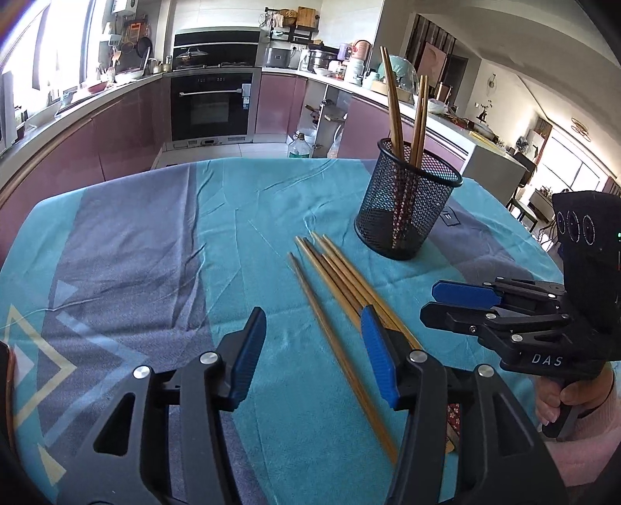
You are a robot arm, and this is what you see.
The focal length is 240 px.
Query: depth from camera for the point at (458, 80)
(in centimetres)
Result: It's roughly 283.2cm from the lens.
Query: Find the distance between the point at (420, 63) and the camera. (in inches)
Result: It's about 97.6in away.
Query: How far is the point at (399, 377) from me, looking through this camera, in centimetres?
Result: I'd estimate 6.9cm.
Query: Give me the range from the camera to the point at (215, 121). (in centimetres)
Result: 190.7cm or so.
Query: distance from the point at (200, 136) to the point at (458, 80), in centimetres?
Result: Best guess: 425.8cm.
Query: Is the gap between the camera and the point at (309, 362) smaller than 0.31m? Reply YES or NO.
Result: YES
